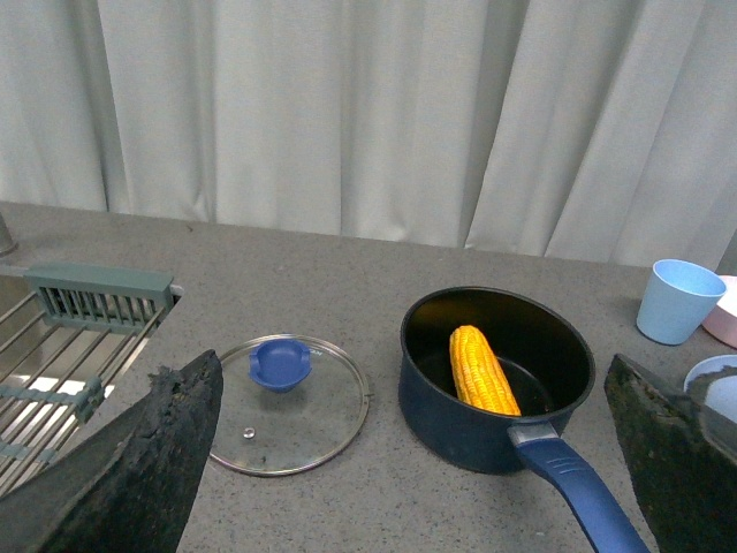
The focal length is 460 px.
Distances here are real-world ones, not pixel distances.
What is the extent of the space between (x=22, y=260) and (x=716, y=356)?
35.20 inches

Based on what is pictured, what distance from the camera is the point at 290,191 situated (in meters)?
0.703

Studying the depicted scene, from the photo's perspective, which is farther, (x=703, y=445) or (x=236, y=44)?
(x=236, y=44)

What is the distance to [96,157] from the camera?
0.732 metres

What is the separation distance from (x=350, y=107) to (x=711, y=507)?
2.083 feet

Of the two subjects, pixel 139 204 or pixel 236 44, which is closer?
pixel 236 44

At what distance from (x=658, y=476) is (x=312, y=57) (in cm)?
61.5

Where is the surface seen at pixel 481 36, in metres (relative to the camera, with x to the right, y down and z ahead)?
(0.139, -0.300, 0.555)

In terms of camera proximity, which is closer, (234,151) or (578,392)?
(578,392)

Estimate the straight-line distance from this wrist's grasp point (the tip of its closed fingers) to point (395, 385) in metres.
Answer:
0.386

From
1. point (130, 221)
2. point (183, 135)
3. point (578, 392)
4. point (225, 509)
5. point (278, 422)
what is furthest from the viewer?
point (130, 221)

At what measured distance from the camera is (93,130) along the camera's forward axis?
2.323 ft

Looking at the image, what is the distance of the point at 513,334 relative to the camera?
49.0 cm

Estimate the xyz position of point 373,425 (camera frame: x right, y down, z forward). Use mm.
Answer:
(6, 134, 433)

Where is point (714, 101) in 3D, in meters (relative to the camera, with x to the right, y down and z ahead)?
(0.440, -0.230, 0.578)

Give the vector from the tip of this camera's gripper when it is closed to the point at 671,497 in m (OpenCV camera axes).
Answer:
(0.043, 0.019, -0.023)

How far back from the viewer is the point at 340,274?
0.646m

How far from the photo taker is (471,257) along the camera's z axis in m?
0.708

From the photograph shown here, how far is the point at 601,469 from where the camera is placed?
1.346 ft

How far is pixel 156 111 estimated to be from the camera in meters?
0.655

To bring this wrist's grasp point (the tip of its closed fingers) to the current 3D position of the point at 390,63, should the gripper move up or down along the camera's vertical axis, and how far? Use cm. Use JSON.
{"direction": "up", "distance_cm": 30.4}

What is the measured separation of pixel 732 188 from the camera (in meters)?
0.630

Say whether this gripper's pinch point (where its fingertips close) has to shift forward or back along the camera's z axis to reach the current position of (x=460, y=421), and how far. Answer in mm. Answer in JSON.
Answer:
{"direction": "forward", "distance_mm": 260}

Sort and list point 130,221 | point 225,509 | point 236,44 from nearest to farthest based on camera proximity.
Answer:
point 225,509, point 236,44, point 130,221

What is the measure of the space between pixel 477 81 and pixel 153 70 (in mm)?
434

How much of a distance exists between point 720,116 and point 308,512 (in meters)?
0.675

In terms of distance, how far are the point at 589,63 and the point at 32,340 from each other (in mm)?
803
